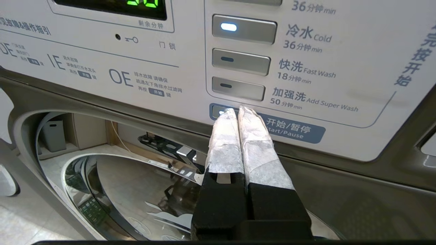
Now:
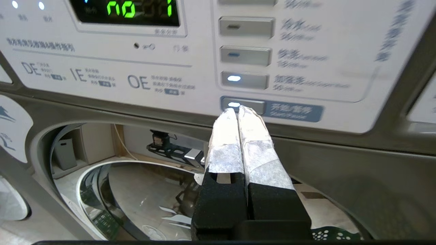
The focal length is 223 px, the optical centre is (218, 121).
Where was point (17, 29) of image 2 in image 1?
out of view
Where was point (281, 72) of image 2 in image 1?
[281, 84]
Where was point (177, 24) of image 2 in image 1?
[164, 17]
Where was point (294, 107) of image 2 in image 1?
[291, 124]
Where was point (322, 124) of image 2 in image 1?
[322, 147]
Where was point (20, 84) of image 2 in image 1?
out of view
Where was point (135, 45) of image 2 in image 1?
[116, 36]
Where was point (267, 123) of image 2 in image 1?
hidden
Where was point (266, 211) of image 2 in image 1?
on the gripper
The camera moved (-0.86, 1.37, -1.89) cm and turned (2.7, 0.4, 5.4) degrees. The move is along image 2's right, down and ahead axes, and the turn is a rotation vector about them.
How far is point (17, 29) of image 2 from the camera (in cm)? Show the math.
In image 1: out of view, so can't triangulate
Depth ~ 15.2 cm
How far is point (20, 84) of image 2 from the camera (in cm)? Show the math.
In image 1: out of view, so can't triangulate
Depth ~ 19.2 cm
